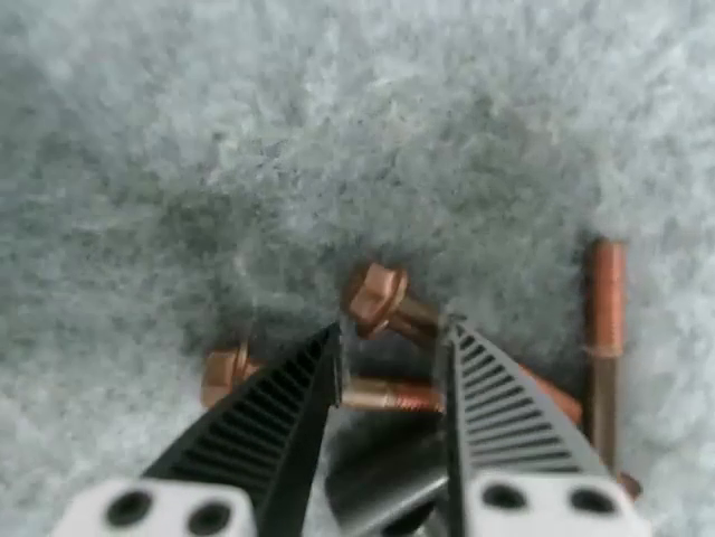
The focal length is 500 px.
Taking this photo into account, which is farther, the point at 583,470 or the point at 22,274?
the point at 22,274

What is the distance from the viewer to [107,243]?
123 mm

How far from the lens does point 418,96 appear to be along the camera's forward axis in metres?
0.13

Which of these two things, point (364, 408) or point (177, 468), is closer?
point (177, 468)

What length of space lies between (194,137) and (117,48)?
26 mm

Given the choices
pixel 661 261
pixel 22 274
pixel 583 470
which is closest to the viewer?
pixel 583 470

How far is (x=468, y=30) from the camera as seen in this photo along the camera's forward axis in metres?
0.13

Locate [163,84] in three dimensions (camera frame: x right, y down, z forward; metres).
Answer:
(-0.046, -0.044, 0.121)

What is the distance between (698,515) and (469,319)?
96 millimetres

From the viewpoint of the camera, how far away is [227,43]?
122mm

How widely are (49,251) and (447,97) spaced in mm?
105

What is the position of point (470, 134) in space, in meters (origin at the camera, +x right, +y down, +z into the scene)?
(0.030, -0.035, 0.131)

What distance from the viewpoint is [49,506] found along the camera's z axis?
129 mm

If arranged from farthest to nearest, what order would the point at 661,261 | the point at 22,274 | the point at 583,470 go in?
1. the point at 661,261
2. the point at 22,274
3. the point at 583,470

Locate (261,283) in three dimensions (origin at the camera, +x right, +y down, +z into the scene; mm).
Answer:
(-25, 4, 129)

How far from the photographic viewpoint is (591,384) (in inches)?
5.49

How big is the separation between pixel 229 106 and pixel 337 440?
91 mm

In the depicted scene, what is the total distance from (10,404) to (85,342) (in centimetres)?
2.4

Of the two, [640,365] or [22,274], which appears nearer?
[22,274]

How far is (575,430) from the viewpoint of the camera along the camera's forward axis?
88 mm

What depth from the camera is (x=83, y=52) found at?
0.12 metres

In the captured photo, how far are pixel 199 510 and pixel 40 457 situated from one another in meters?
0.08

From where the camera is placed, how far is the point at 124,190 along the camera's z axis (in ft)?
0.40
